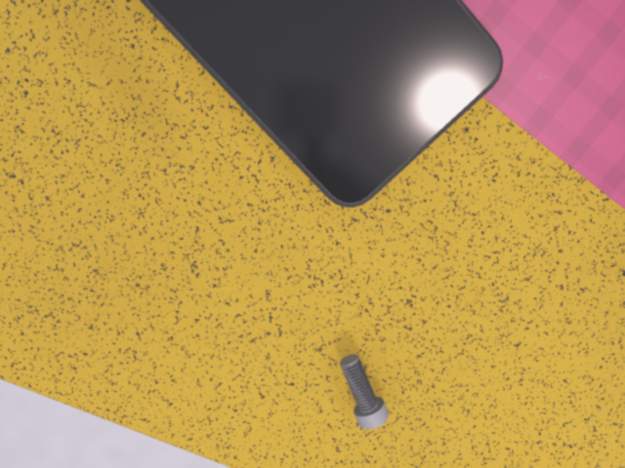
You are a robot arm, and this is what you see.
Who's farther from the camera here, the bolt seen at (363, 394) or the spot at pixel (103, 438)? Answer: That would be the spot at pixel (103, 438).
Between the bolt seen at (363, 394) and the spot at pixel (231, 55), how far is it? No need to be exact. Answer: 0.13m or so.
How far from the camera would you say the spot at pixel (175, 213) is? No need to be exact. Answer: It's about 0.20m away.
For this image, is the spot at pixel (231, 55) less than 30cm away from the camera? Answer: yes
